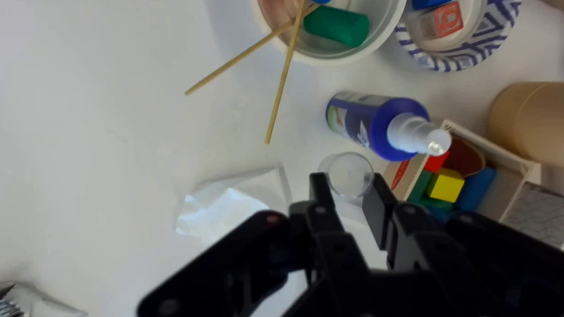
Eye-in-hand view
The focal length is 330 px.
depth of the spot at pixel (69, 233)
Answer in a sentence.
That's 0.391 m.
What is the depth value of the spot at pixel (341, 266)? Tell me briefly.
Depth: 0.089 m.
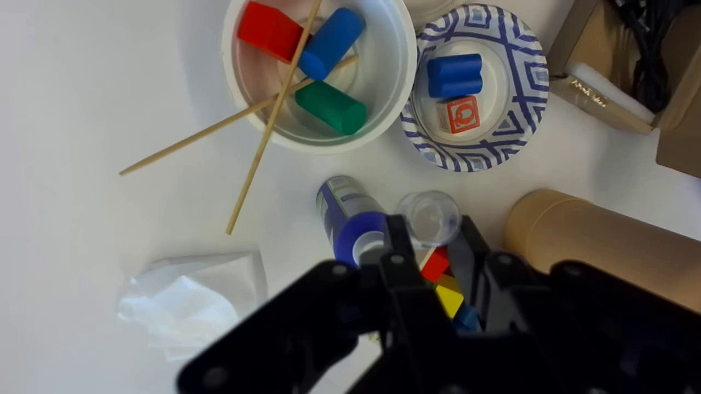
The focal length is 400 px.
depth of the spot at pixel (207, 254)
Answer in a sentence.
That's 0.404 m.
What is the depth value of the spot at pixel (105, 48)? Tell me briefly.
Depth: 0.344 m.
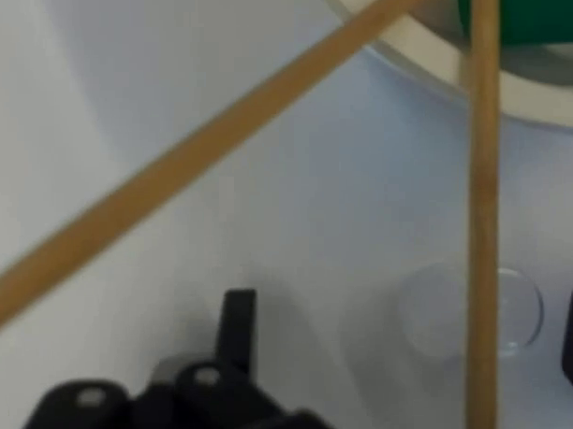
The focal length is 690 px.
depth of the wooden stick @ (482, 188)
Answer in a sentence.
That's 0.125 m.
What is the depth value of the spot at pixel (382, 258)? Tell me briefly.
Depth: 0.189 m.
